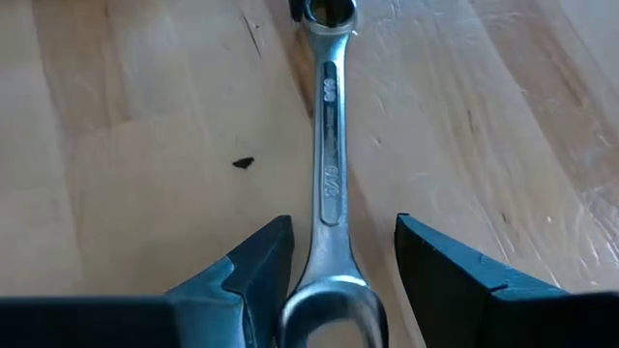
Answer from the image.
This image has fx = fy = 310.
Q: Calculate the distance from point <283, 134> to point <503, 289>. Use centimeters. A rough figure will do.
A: 8 cm
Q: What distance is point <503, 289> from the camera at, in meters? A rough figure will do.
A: 0.06 m
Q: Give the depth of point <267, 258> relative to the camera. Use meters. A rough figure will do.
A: 0.07 m
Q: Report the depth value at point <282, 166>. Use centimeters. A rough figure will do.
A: 12 cm
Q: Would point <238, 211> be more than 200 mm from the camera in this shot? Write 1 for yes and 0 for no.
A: 0
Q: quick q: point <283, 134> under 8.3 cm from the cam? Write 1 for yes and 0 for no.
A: 0
